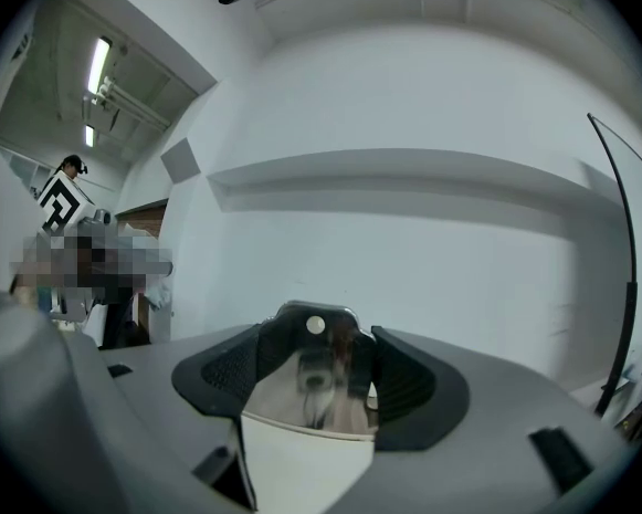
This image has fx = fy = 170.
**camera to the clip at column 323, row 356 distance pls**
9.8 centimetres

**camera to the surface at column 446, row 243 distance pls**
46.7 centimetres

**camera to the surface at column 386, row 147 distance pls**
40.9 centimetres

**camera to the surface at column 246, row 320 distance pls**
70.7 centimetres

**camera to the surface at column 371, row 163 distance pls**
49.4 centimetres

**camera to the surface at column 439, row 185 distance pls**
48.6 centimetres

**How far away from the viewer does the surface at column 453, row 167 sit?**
40.4 centimetres

